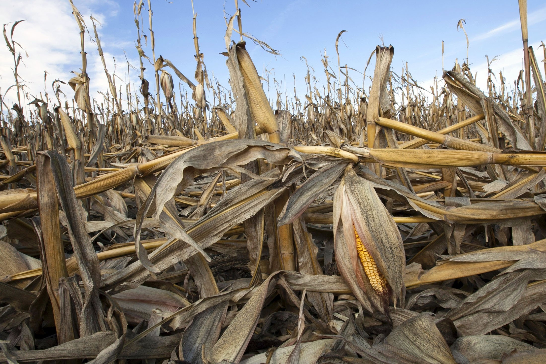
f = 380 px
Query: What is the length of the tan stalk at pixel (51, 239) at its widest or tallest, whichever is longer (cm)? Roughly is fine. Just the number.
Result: 26
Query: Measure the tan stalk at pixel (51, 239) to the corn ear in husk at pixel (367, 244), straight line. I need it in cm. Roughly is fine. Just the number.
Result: 44
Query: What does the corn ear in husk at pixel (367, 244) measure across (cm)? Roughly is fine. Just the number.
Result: 10
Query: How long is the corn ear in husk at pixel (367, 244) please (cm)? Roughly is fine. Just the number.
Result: 22
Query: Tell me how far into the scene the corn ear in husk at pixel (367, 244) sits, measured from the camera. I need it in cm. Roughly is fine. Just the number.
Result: 53
